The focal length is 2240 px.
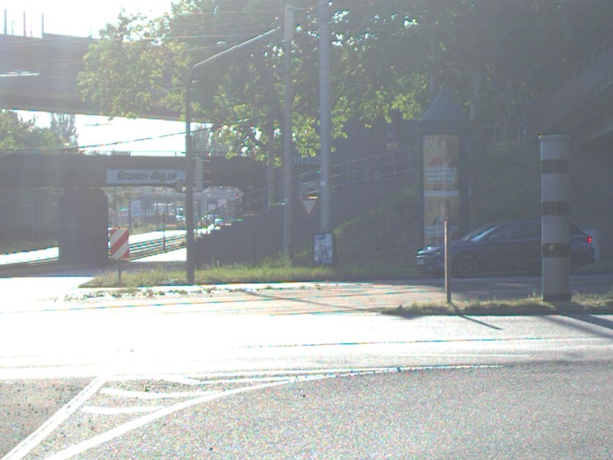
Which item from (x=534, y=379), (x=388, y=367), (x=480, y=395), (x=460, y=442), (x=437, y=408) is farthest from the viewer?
(x=388, y=367)

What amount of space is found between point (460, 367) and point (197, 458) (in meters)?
7.98

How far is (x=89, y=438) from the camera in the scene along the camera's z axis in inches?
600

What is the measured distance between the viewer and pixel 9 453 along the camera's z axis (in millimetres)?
14314

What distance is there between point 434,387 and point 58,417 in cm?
392

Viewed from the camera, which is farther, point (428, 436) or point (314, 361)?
point (314, 361)

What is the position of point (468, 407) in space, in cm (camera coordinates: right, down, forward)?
(127, 138, 1758)

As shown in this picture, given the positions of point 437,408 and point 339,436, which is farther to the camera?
point 437,408

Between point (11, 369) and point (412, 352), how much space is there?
4.61 metres

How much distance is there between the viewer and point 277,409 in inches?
684

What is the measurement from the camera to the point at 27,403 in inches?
704

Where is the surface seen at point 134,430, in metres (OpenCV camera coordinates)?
(-1.20, 1.39, 15.64)

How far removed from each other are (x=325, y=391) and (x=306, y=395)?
0.42m

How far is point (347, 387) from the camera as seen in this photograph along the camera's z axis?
761 inches

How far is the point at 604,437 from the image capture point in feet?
50.4

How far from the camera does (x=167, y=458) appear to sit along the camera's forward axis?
13.9 meters

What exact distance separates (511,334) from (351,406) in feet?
31.5

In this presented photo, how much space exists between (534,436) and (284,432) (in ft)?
5.69

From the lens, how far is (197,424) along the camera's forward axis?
16109 mm

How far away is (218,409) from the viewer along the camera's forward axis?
56.9 ft

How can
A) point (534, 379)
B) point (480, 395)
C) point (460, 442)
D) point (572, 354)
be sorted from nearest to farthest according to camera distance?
point (460, 442) < point (480, 395) < point (534, 379) < point (572, 354)

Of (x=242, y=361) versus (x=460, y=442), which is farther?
(x=242, y=361)

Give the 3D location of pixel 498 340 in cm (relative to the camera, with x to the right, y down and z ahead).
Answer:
(222, 127, 2589)
